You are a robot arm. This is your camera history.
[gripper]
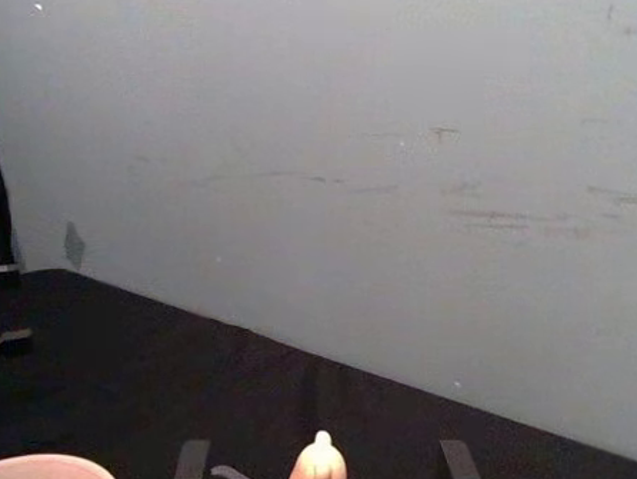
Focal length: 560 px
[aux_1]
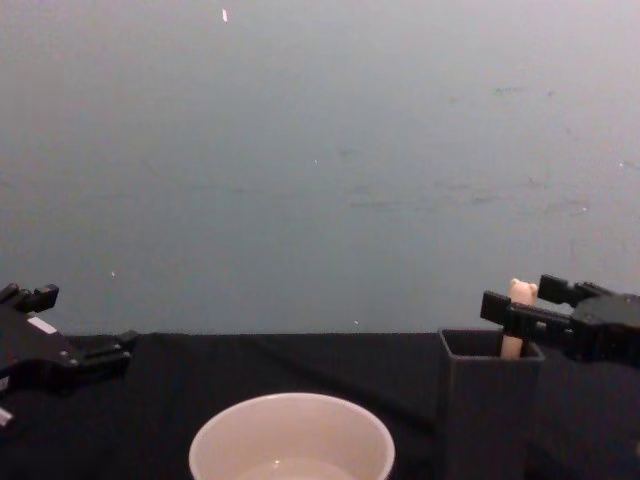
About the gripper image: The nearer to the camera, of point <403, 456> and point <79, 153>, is point <403, 456>.
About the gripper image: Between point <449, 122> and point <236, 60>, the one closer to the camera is point <449, 122>.
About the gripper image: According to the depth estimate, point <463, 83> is 40.4 centimeters from the camera.
